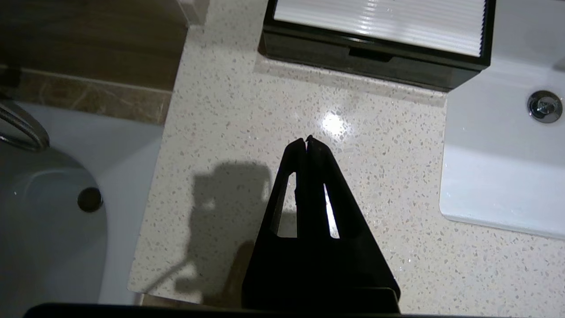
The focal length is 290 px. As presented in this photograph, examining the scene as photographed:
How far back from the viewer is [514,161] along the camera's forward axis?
464 mm

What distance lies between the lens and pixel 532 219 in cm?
43.2

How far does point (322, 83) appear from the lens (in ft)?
1.098

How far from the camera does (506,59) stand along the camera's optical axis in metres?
0.476

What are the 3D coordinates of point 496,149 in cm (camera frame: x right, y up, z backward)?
(34.9, 1.5, -46.7)

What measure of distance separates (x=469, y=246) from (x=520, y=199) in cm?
22.3

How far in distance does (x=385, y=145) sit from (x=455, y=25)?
0.131 meters

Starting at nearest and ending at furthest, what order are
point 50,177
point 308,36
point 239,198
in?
1. point 308,36
2. point 239,198
3. point 50,177

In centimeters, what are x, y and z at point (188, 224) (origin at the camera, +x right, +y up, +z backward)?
(-10.2, -7.0, -31.0)

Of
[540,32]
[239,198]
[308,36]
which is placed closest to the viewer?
[308,36]

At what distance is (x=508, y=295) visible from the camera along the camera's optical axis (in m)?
0.295

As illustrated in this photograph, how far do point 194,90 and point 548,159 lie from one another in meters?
0.555

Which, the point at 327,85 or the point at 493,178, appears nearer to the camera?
the point at 327,85

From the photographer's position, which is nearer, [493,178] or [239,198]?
[239,198]

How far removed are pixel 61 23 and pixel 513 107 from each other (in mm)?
698

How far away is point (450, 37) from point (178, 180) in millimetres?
309

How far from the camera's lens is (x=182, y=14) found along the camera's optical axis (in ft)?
1.062

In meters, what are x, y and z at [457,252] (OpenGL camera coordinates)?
(0.185, -0.099, -0.303)

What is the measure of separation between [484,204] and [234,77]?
41.1 centimetres

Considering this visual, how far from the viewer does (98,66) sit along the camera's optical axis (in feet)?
1.722

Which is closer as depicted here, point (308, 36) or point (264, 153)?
point (308, 36)

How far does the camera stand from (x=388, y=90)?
0.333m

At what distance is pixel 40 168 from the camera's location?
36.38 inches
